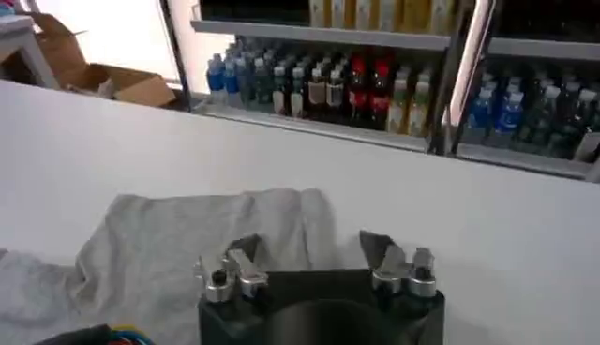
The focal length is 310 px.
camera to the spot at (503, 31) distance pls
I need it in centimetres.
82.1
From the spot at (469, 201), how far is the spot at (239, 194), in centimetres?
19.5
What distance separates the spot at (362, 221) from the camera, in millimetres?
243
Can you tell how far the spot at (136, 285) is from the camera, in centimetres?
20.4
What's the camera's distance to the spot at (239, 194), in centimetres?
27.2
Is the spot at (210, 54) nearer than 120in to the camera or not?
Yep.
